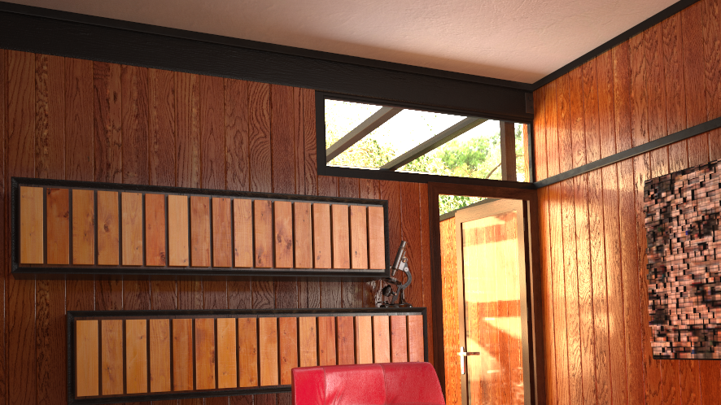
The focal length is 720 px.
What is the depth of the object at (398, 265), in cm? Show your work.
Edge pixels: (402, 240), (392, 306)
Real size ≈ 34.6 cm
Apparent size = √((402 - 392)² + (306 - 240)²) = 67 px
Depth = focal length × real size / apparent size = 720 × 34.6 / 67 = 371.8 cm
